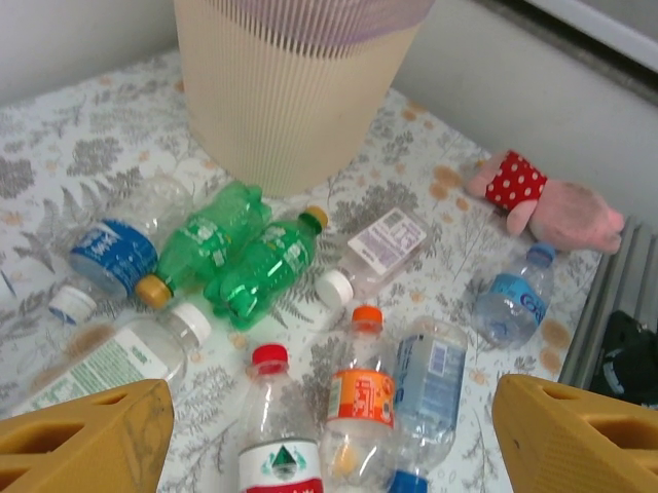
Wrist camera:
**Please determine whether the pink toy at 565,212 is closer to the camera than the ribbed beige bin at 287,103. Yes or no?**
No

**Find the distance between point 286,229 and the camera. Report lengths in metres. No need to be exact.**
About 0.41m

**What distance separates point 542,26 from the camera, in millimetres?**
About 648mm

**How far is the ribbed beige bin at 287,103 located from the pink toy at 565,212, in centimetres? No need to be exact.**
About 40cm

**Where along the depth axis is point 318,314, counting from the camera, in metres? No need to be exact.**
About 0.43m

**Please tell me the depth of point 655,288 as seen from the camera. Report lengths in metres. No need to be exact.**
About 0.59m

